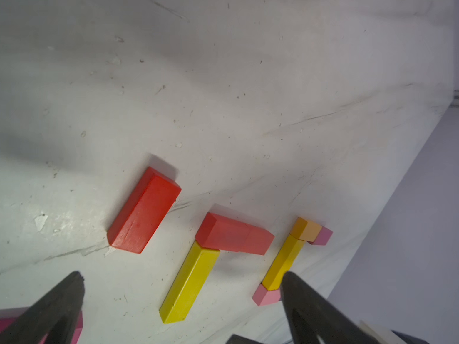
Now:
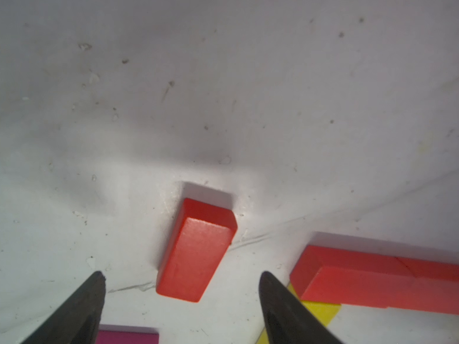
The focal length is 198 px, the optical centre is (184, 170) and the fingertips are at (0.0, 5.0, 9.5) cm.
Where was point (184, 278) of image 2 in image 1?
[137, 231]
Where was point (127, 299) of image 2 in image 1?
[65, 264]
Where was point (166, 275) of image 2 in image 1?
[122, 230]
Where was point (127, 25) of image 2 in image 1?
[150, 41]
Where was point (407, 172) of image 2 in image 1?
[251, 172]
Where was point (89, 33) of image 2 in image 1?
[125, 33]
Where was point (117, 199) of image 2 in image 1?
[96, 157]
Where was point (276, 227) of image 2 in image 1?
[194, 198]
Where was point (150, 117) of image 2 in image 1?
[144, 102]
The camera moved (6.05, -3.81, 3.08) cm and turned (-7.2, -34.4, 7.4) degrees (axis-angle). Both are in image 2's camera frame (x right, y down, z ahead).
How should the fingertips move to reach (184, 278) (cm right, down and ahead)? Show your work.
Same point in image 1: (137, 231)
Lens distortion: small
With the camera's turn undone = (137, 231) rotated by (7.2, 34.4, -7.4) degrees = (267, 204)
Parallax in x = 267 - 184 = 83 px
Pixels from centre = 267 - 184 = 83 px
Depth = (focal length × move right - pixels from centre × move ahead) / parallax = (198 × 6.05 - 83 × 3.08) / 83 = (1197.9 - 255.64) / 83 = 942.26 / 83 = 11.4 cm
Right of the camera ≈ 0.0 cm
Down from the camera ≈ 5.8 cm
Offset = (right, down, depth) - fingertips = (0.0, 5.8, 11.4) - (0.0, 5.0, 9.5) = (0.0, 0.8, 1.9) cm
Between the fingers? maybe
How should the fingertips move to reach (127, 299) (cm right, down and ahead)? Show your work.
Same point in image 1: (65, 264)
Lens distortion: small
With the camera's turn undone = (65, 264) rotated by (7.2, 34.4, -7.4) degrees = (207, 230)
Parallax in x = 207 - 127 = 80 px
Pixels from centre = 207 - 184 = 23 px
Depth = (focal length × move right - pixels from centre × move ahead) / parallax = (198 × 6.05 - 23 × 3.08) / 80 = (1197.9 - 70.84) / 80 = 1127.06 / 80 = 14.1 cm
Right of the camera ≈ -4.1 cm
Down from the camera ≈ 8.6 cm
Offset = (right, down, depth) - fingertips = (-4.1, 8.6, 14.1) - (0.0, 5.0, 9.5) = (-4.1, 3.6, 4.6) cm
Between the fingers? no
